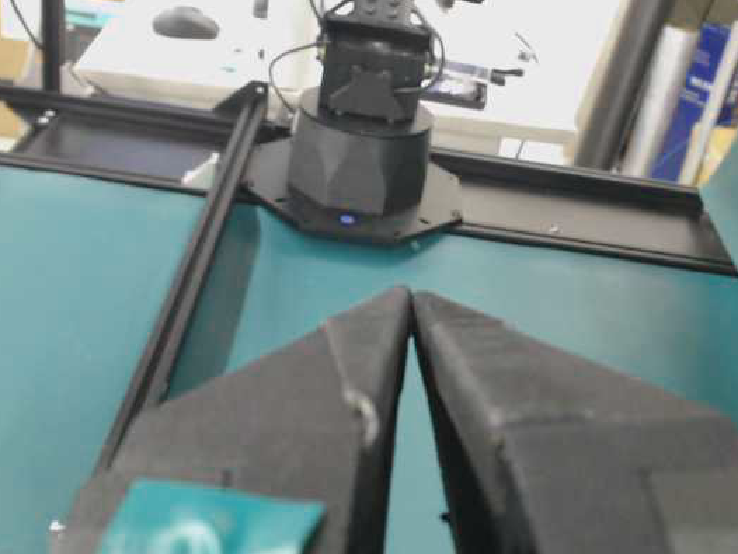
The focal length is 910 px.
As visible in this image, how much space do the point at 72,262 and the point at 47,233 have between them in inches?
1.98

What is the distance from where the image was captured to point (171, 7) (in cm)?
124.1

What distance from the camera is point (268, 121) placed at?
94.0 cm

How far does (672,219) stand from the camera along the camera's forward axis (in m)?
0.95

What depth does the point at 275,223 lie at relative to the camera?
2.677ft

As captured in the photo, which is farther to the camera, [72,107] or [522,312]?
[72,107]

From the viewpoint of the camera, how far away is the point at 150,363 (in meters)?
0.57

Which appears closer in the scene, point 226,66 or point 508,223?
point 508,223

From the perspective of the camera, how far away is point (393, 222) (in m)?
0.81

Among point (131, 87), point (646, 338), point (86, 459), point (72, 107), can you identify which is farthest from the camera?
point (131, 87)

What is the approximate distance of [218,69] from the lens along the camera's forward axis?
113.2 centimetres

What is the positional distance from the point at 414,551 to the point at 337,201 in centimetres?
36.5

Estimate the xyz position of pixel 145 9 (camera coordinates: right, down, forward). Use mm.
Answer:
(-317, -380, 1301)

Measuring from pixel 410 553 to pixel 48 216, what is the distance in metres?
0.44

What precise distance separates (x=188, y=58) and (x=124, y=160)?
12.19 inches

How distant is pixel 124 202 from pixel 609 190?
501mm

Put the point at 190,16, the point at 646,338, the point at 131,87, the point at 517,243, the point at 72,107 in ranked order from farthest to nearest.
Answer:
the point at 190,16 → the point at 131,87 → the point at 72,107 → the point at 517,243 → the point at 646,338

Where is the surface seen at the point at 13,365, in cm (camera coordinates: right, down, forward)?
(-23.1, 5.7, 59.7)

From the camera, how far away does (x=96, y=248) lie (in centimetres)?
73.5

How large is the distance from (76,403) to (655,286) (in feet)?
1.69

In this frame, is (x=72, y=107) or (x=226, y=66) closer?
(x=72, y=107)

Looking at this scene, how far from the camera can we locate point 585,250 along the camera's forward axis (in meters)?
0.86

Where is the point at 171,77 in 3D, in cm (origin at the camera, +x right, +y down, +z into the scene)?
(-23.3, -23.6, 108.5)
